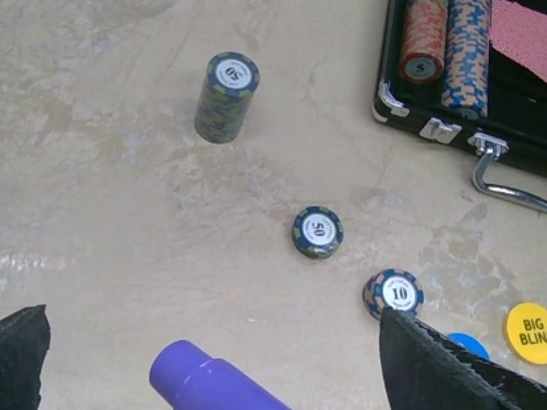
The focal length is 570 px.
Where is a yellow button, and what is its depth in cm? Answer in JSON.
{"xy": [535, 332], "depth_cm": 45.4}
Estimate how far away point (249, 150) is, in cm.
47.1
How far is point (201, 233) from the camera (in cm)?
43.4
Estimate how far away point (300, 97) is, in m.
0.504
